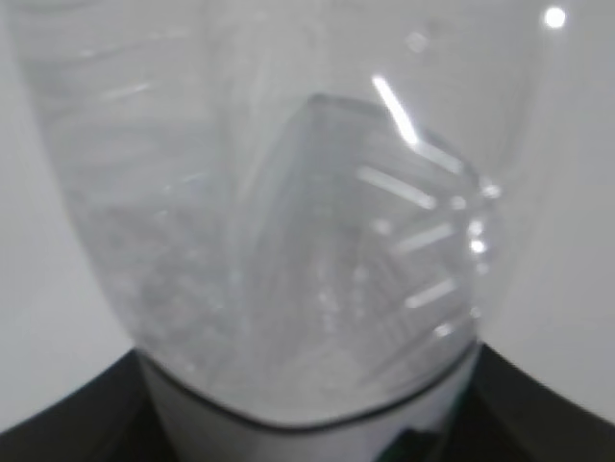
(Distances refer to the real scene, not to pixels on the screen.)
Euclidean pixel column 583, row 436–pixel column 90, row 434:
7 cm
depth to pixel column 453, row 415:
9 cm
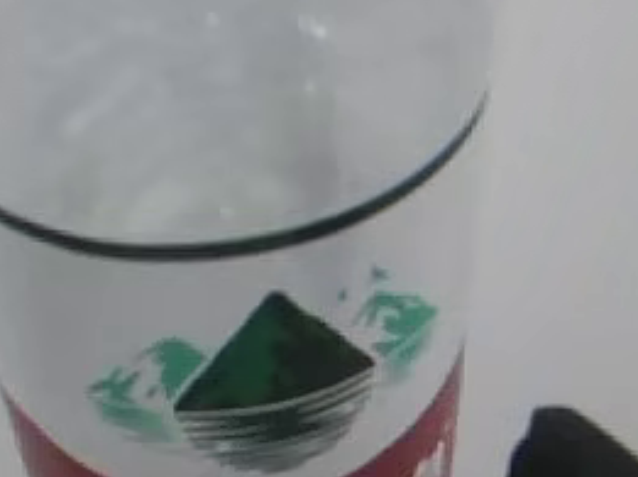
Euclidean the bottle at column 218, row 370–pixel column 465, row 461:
13 cm
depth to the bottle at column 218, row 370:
12 cm
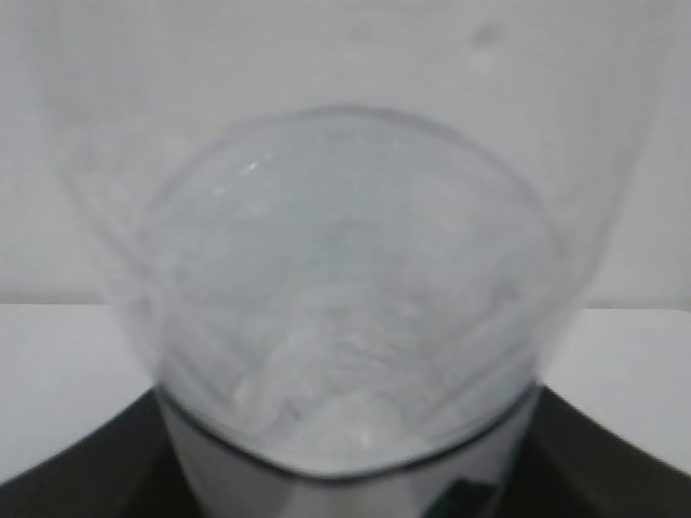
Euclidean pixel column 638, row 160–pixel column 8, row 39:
51 cm
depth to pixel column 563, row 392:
41 cm
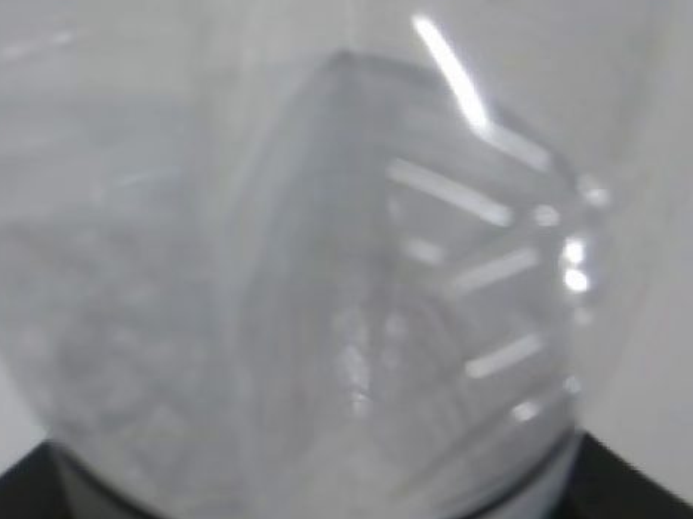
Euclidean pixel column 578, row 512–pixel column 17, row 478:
6 cm
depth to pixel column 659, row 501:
8 cm
